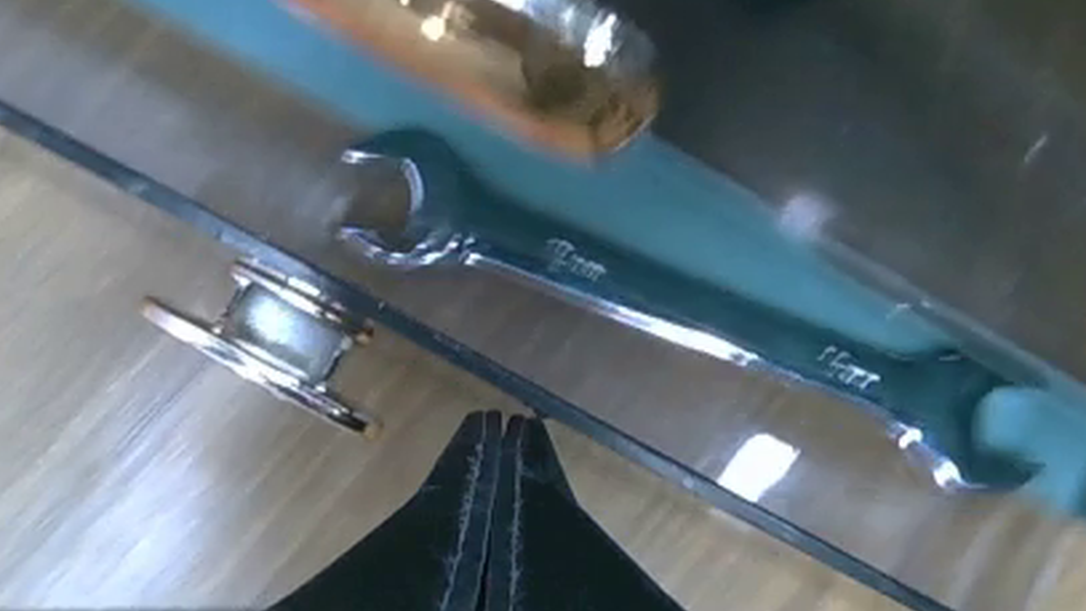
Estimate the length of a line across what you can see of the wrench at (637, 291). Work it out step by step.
Actual size ≈ 12.6 cm
Edges: (408, 200), (976, 426)
Apparent size = √((976 - 408)² + (426 - 200)²) = 611 px
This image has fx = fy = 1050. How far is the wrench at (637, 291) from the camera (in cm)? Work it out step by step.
Distance = focal length · actual size / apparent size = 1050 · 12.6 / 611 = 21.7 cm
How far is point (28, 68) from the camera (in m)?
0.189
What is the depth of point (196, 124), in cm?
19.4
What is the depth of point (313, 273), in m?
0.195
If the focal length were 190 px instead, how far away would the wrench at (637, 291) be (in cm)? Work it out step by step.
Distance = focal length · actual size / apparent size = 190 · 12.6 / 611 = 3.9 cm
